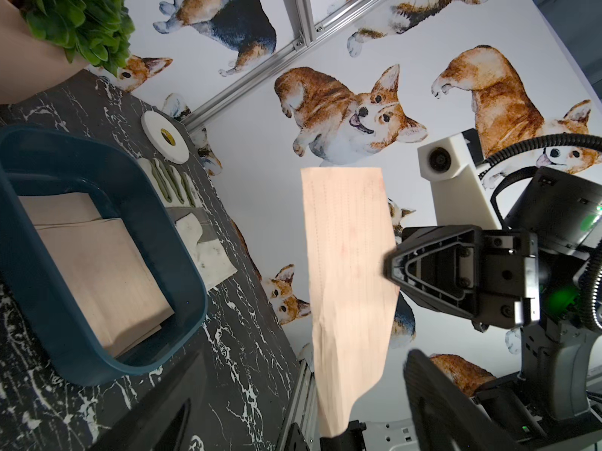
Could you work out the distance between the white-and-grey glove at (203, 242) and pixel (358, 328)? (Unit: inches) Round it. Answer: ~17in
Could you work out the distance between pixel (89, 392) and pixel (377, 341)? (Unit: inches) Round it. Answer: ~10in
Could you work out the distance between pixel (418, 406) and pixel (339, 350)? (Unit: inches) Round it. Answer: ~3in
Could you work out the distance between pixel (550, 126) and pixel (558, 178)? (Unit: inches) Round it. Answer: ~23in
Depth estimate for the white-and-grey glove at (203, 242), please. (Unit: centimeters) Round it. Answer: ~52cm
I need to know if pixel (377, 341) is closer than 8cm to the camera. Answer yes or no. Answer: No
